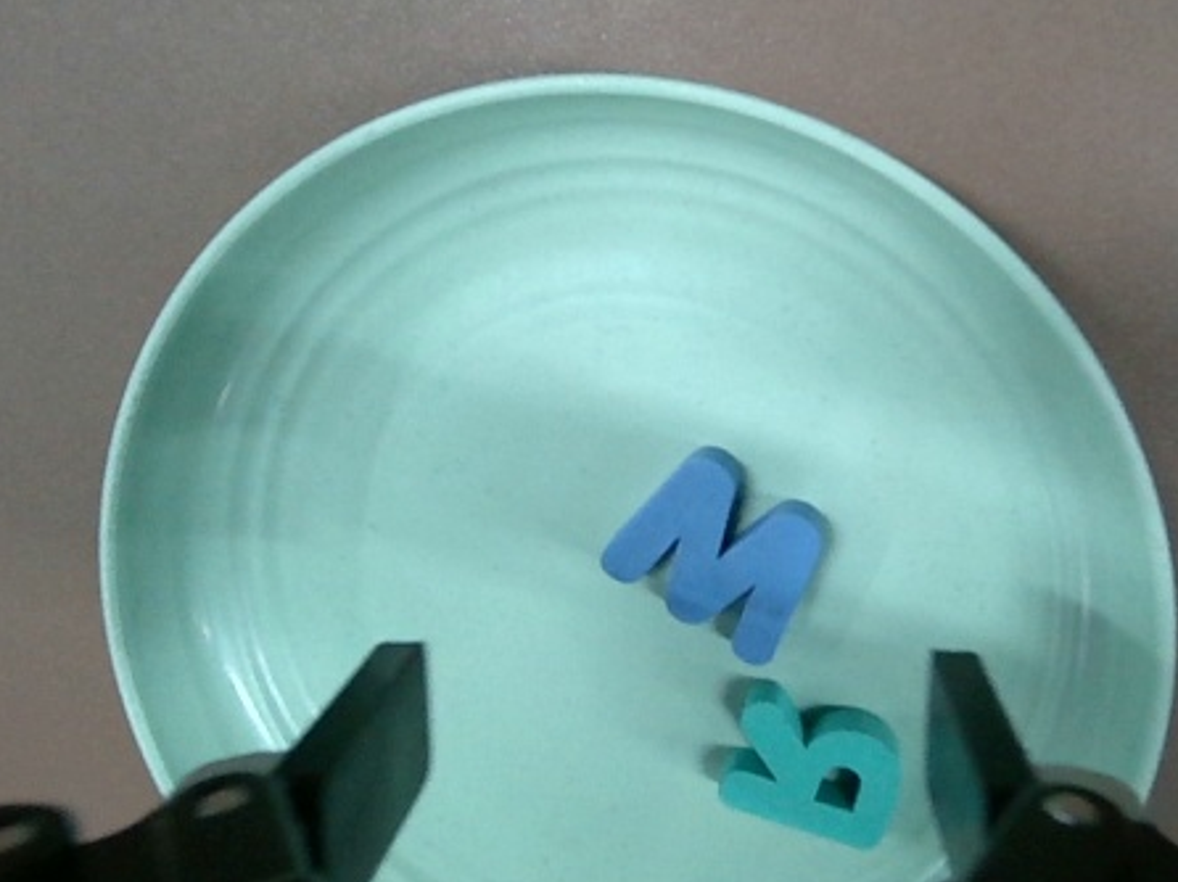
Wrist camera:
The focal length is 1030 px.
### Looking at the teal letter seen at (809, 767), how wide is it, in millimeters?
30 mm

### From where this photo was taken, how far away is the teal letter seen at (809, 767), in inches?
8.0 in

